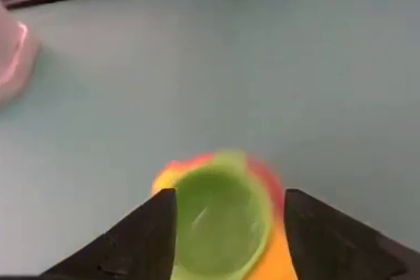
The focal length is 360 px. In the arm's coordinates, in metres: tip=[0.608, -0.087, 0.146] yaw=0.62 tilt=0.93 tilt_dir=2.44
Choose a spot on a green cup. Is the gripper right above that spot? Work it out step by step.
Green cup: pixel (220, 220)
Spot straight below the gripper: (269, 258)
Gap right in the picture ≈ -0.028 m
Gap up in the picture ≈ 0.028 m
Picture right, in the arm's axes = (cos(yaw), sin(yaw)) = (cos(0.62), sin(0.62)) = (0.814, 0.581)
Picture up, in the arm's axes = (-sin(yaw), cos(yaw)) = (-0.581, 0.814)
Move = gap right × picture right + gap up × picture up = -0.028 × (0.814, 0.581) + 0.028 × (-0.581, 0.814) = (-0.039, 0.007) m
Goal = tip + move = (0.608, -0.087) + (-0.039, 0.007) = (0.569, -0.080) m
Length of the move = √((-0.039)² + 0.007²) = 0.040 m
Lined up (within 0.02 m)? 0.040 ≥ 0.02, so no
